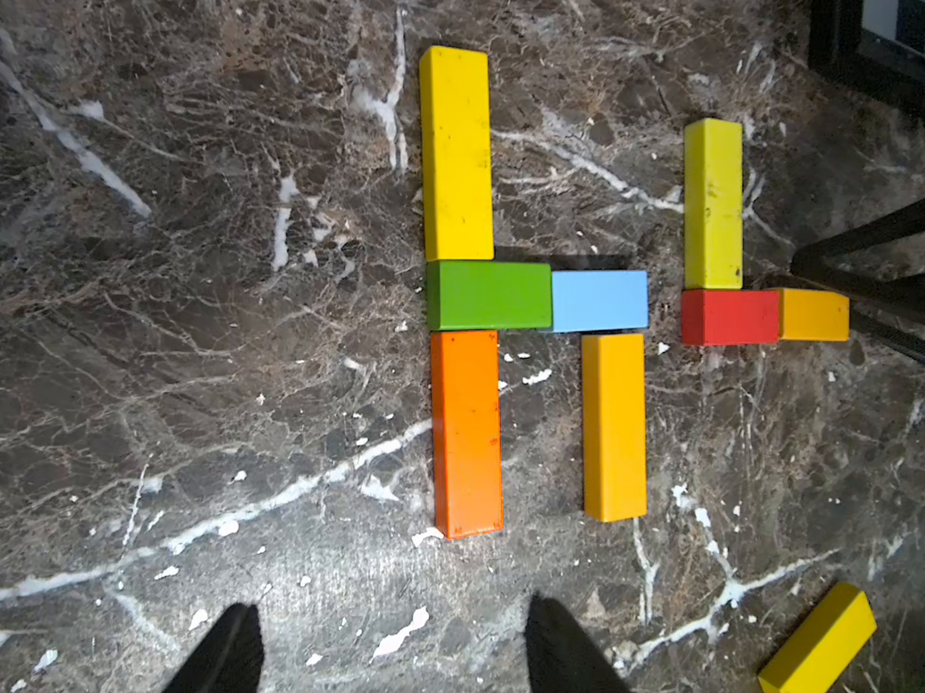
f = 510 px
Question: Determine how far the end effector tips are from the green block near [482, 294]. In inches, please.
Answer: 6 inches.

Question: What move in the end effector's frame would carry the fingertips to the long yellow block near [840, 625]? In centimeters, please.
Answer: Right: 29 centimeters / down: 21 centimeters / forward: 15 centimeters.

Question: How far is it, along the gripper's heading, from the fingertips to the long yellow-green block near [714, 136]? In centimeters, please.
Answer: 24 centimeters.

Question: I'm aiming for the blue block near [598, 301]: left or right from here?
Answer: Right.

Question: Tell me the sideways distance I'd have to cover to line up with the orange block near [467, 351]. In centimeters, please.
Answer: Right: 4 centimeters.

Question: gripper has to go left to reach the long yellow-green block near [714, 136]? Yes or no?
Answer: No.

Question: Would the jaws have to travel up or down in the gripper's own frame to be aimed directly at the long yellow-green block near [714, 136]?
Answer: Up.

